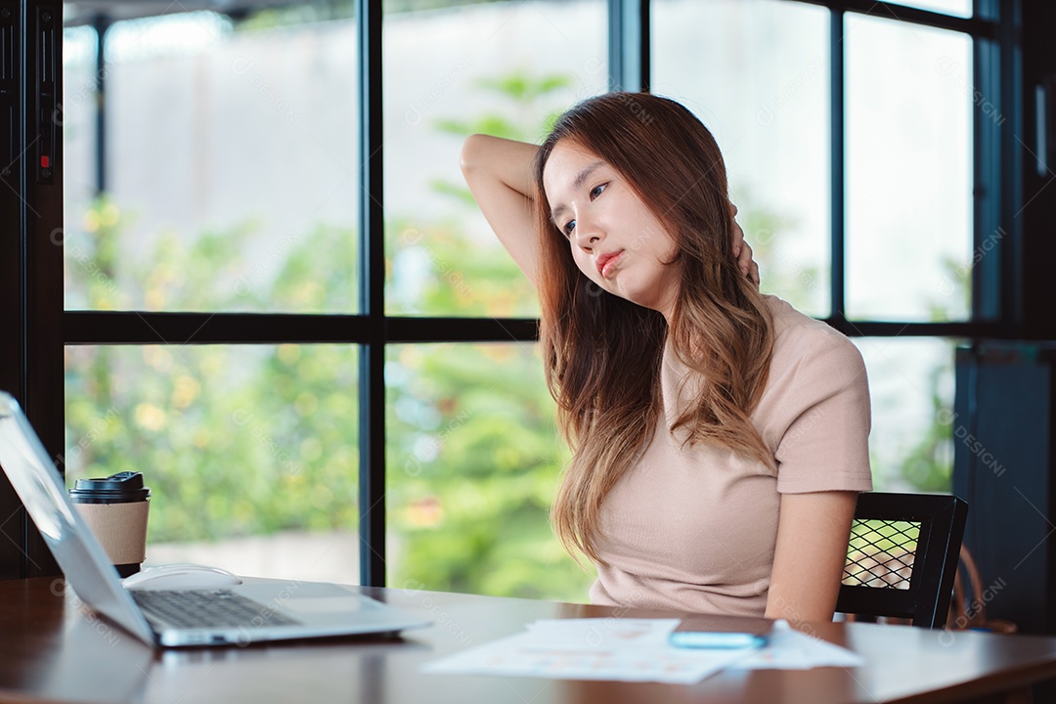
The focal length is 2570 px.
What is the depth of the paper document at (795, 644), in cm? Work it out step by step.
Edge pixels: (731, 666), (860, 665)
True span across the line of sight ≈ 11.3 cm
Span in the image = √((860 − 731)² + (666 − 665)²) = 129 px
Distance = focal length × true span ÷ span in the image = 2570 × 11.3 ÷ 129 = 225.1 cm
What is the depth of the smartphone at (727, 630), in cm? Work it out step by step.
Edge pixels: (671, 632), (770, 634)
True span across the line of sight ≈ 8.8 cm
Span in the image = √((770 − 671)² + (634 − 632)²) = 99 px
Distance = focal length × true span ÷ span in the image = 2570 × 8.8 ÷ 99 = 228.4 cm
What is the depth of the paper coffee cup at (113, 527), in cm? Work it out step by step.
Edge pixels: (125, 470), (125, 577)
True span across the line of sight ≈ 11.3 cm
Span in the image = 577 − 470 = 107 px
Distance = focal length × true span ÷ span in the image = 2570 × 11.3 ÷ 107 = 271.4 cm
